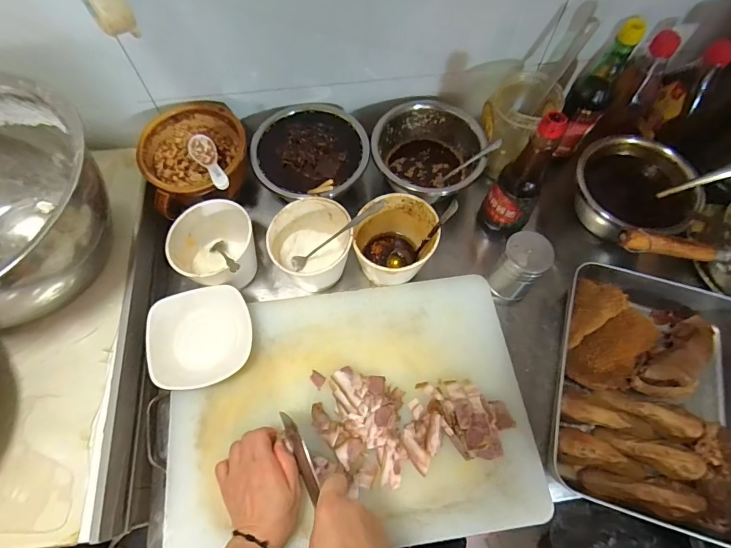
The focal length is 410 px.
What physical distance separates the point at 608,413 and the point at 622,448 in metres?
0.052

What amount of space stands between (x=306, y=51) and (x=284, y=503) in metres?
0.648

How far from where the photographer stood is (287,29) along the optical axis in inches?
25.22

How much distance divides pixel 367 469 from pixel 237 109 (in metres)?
0.544

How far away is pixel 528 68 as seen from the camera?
63.9 cm

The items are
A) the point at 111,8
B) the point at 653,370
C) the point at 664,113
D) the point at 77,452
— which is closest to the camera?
the point at 111,8

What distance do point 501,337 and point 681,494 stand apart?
0.832ft

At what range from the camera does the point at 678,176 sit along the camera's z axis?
603 mm

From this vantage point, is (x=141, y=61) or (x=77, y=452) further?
(x=141, y=61)

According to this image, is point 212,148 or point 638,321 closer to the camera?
point 638,321

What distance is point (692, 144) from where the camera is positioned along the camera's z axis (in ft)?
2.098

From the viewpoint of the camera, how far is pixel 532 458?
0.496 meters

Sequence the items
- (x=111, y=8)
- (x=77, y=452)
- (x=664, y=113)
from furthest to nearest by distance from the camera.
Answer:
(x=664, y=113), (x=77, y=452), (x=111, y=8)

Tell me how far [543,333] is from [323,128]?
0.444 m

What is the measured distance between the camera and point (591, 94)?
58.6cm

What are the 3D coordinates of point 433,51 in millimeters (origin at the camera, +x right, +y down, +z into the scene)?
(109, -359, 665)

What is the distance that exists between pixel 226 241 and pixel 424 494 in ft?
1.451

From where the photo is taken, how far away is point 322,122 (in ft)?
2.071

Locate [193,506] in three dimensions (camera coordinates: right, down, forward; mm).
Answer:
(-195, 263, 466)

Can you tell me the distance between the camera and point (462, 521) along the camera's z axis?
471 millimetres

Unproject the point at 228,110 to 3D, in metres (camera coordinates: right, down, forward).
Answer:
(-0.201, -0.240, 0.604)

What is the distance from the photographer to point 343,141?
619mm
